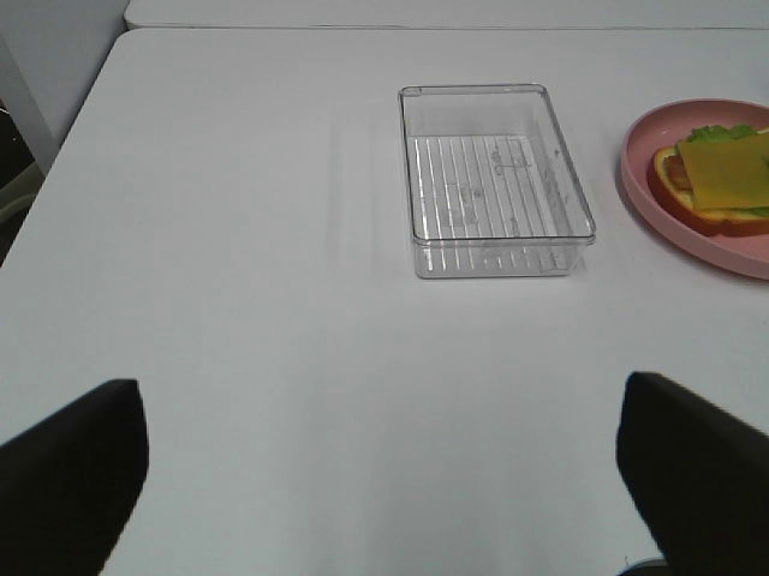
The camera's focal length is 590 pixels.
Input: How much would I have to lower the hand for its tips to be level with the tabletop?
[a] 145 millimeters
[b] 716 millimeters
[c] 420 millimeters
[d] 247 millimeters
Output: d
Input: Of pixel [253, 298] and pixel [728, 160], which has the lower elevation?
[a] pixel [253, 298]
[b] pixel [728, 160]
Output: a
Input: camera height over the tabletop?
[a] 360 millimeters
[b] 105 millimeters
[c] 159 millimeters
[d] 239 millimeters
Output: a
